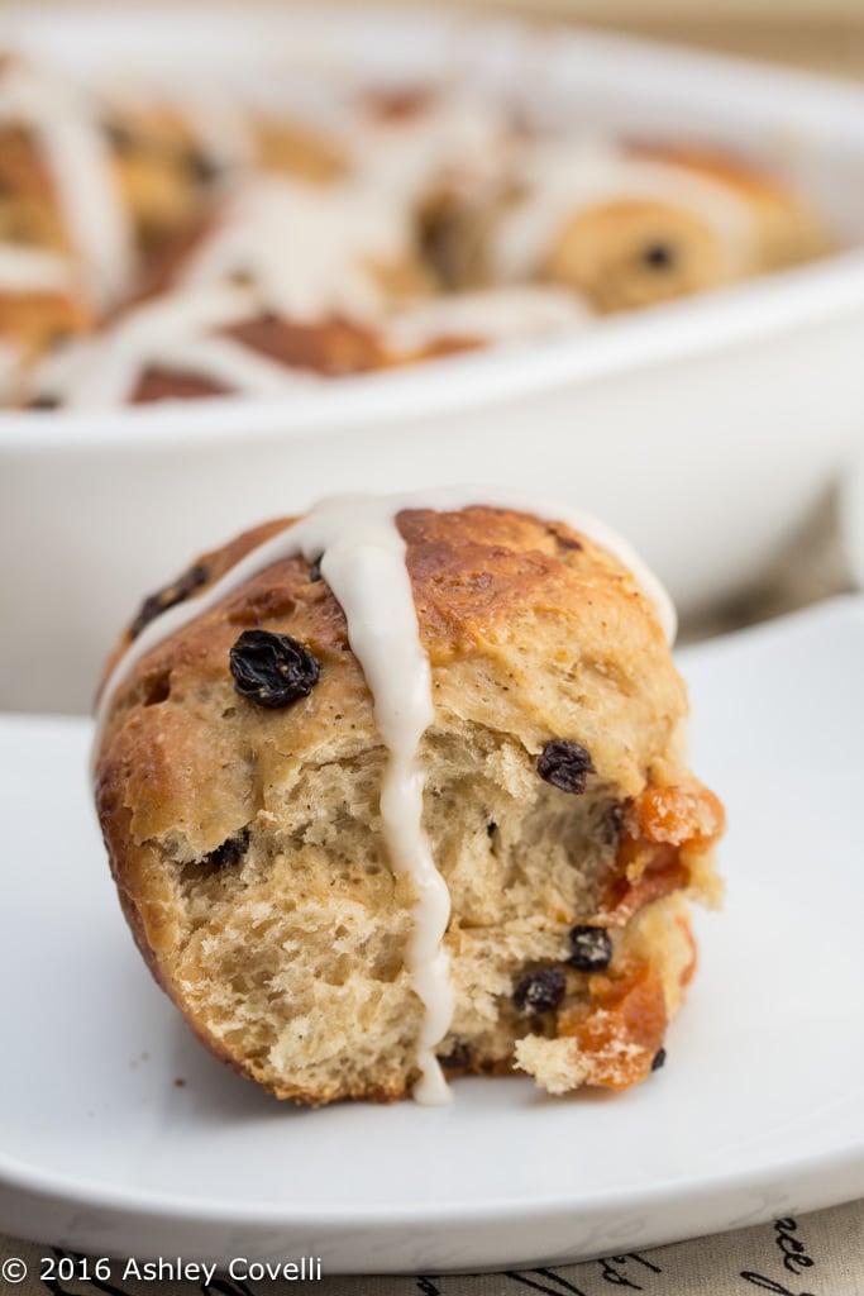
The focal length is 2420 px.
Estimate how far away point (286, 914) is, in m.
0.25
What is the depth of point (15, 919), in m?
0.28
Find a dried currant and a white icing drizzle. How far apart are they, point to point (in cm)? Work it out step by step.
Dried currant: pixel (272, 667), depth ≈ 24.3 cm
White icing drizzle: pixel (392, 690), depth ≈ 24.1 cm
Offset in the image plane ≈ 1.2 cm
Depth offset = 24.3 − 24.1 = 0.2 cm
Straight-line distance = √(offset in the image plane² + depth offset²) = √(1.2² + 0.2²) = 1.2 cm
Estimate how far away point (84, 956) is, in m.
0.27
